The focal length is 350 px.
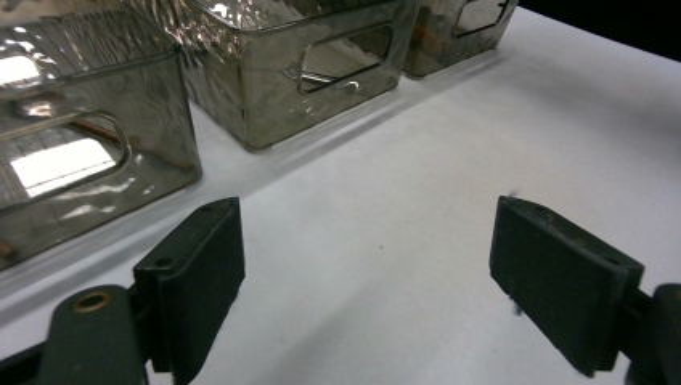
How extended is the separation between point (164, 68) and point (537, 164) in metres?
0.236

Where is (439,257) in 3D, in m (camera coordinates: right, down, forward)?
(0.052, 0.034, 0.179)

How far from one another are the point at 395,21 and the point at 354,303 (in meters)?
0.185

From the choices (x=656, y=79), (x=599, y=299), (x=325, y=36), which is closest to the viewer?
(x=599, y=299)

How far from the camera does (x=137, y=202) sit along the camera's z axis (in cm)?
17.1

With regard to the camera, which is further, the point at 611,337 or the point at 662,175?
the point at 662,175

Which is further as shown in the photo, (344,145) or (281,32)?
(344,145)

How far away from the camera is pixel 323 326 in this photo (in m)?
0.147

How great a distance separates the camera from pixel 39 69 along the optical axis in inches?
9.82

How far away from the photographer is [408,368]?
0.140 metres

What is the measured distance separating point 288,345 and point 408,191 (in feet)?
0.369

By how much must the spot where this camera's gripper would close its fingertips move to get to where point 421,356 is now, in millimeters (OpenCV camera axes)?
(23, 62, 31)

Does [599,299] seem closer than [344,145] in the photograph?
Yes

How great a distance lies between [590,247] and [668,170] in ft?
0.895

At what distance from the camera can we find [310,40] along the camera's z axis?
0.189m

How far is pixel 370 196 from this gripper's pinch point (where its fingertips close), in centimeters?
9.1

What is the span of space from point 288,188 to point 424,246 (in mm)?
82

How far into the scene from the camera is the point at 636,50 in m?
0.424

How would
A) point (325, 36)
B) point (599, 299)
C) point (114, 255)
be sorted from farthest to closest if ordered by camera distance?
point (325, 36) → point (114, 255) → point (599, 299)

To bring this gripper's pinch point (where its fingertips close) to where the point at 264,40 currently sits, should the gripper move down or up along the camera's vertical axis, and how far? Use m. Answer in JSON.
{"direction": "up", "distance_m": 0.080}

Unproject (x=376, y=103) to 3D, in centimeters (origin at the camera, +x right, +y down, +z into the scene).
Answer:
(3.0, -7.0, 27.3)

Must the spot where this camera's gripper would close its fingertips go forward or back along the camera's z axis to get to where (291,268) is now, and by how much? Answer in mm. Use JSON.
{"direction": "forward", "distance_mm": 53}

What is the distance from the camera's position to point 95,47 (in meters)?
0.255

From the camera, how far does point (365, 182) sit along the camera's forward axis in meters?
0.211

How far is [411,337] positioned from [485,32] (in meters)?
0.309

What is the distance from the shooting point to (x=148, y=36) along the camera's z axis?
0.163m

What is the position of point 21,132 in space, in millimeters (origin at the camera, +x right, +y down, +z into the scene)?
(-110, -21, 120)
